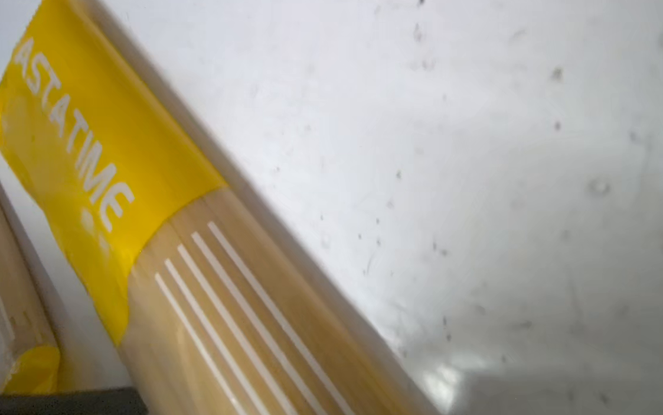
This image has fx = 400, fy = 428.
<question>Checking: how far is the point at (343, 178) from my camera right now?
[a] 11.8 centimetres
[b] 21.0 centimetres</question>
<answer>a</answer>
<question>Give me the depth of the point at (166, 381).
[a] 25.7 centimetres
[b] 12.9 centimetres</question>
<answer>b</answer>
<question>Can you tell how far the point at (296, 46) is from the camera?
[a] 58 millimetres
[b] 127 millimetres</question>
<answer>b</answer>
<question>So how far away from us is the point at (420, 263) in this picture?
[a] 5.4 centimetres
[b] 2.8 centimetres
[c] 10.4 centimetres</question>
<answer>c</answer>
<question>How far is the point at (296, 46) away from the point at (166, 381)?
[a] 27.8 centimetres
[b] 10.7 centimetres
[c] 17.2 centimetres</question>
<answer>b</answer>
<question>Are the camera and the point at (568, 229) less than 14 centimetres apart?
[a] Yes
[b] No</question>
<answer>a</answer>
